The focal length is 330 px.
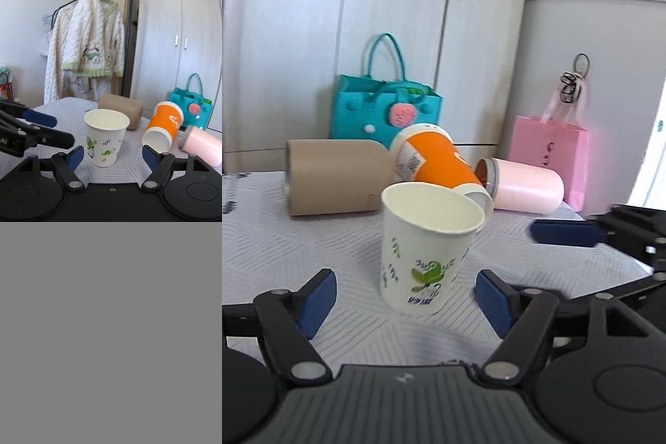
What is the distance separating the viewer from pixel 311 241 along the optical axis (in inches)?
11.18

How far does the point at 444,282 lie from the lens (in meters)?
0.22

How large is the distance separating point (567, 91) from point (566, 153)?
20.8 cm

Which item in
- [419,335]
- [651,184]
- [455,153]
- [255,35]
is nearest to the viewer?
[419,335]

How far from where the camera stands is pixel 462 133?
1.25 m

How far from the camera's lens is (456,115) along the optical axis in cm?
119.5

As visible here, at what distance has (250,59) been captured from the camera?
0.73 metres

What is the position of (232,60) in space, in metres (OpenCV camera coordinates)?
(-0.589, -0.453, 0.706)

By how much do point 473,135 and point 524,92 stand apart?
270 mm

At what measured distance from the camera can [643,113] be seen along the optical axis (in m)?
0.76

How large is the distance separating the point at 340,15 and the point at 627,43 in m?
0.86

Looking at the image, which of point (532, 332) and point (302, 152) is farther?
point (302, 152)

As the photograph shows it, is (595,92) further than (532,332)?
Yes

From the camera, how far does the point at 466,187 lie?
31.6cm

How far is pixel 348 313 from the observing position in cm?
22.6

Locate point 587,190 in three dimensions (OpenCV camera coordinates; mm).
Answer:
(461, -92, 984)

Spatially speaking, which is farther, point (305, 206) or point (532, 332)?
point (305, 206)

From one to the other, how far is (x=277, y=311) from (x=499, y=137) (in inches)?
53.59

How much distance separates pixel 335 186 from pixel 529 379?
0.27m

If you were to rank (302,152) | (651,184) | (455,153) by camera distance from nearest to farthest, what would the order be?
(302,152) < (455,153) < (651,184)

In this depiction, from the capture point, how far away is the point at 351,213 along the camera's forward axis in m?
0.34

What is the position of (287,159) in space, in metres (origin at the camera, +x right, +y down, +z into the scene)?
(-0.152, -0.060, 0.293)

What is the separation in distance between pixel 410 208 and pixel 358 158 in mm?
112
